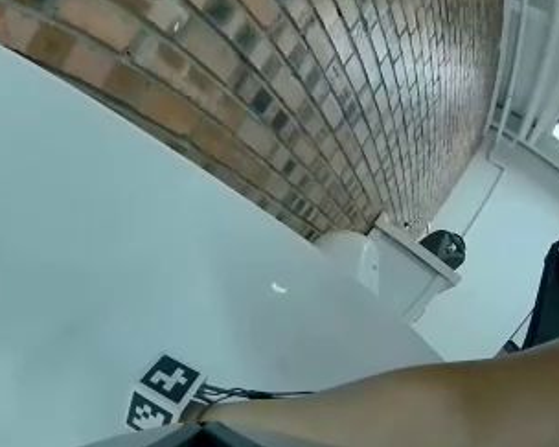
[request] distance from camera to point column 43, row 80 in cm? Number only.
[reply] 22
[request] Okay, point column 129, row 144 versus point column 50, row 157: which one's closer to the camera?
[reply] point column 50, row 157
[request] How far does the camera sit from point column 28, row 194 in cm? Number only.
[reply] 24
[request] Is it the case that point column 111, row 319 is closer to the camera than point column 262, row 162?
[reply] Yes.
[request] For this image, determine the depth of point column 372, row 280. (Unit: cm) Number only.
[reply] 94
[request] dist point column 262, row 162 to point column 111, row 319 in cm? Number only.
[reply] 45
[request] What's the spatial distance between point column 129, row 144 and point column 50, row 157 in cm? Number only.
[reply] 11
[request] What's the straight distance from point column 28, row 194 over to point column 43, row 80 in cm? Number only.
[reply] 13
